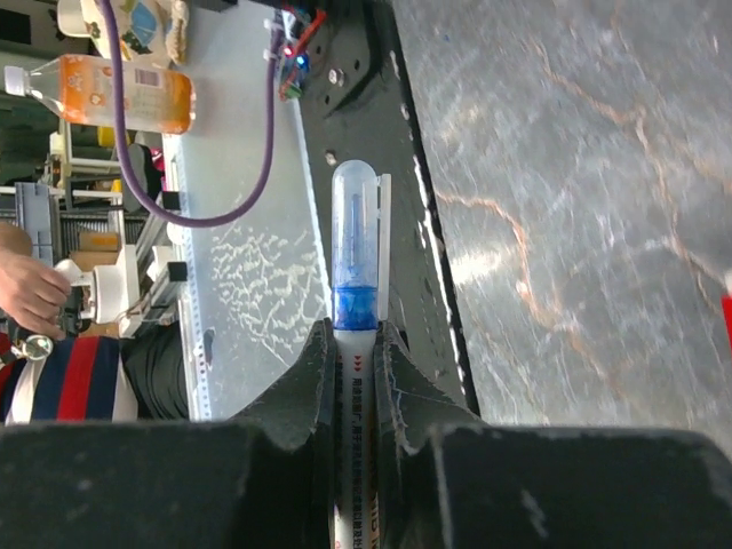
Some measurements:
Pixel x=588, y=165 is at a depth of 19 cm.
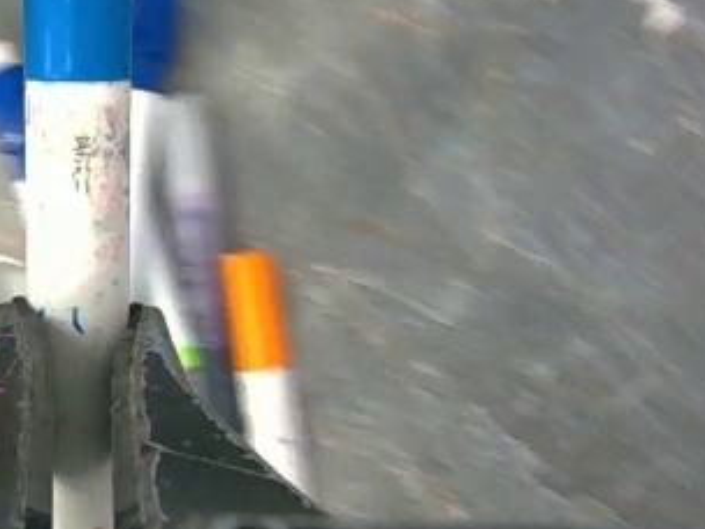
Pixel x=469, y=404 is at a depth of 26 cm.
